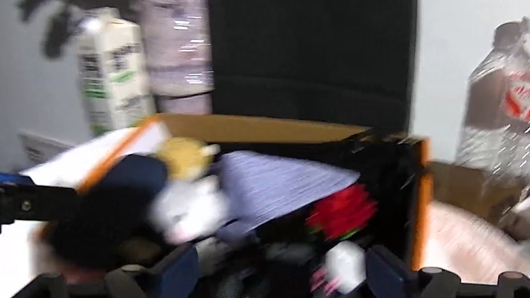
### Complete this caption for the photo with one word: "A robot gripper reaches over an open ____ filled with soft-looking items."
box

### the red flower located at column 345, row 210 how wide
38 mm.

### Estimate the actual length of the red flower located at column 345, row 210.
61 mm.

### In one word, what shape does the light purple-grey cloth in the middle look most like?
Triangle

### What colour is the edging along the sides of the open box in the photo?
The edging is orange.

